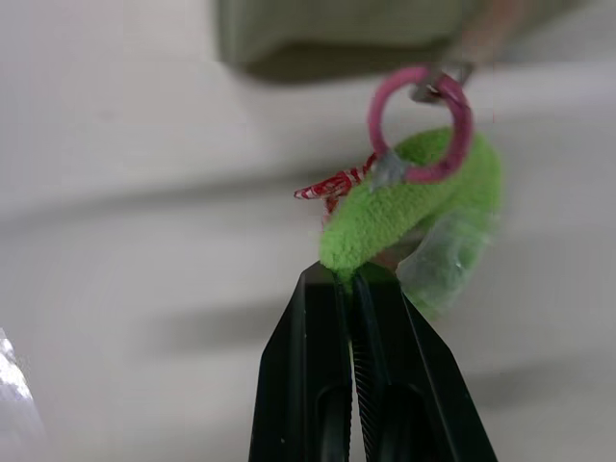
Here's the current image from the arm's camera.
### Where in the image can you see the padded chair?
Padded chair not found.

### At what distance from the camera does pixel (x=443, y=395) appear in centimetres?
6.0 cm.

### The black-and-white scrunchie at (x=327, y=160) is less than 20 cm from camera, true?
Black-and-white scrunchie not found.

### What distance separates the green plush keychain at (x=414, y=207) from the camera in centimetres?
8.7 cm.

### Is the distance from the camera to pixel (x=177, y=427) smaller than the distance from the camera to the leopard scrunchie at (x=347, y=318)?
No leopard scrunchie visible.

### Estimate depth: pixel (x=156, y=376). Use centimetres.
11.5 cm.

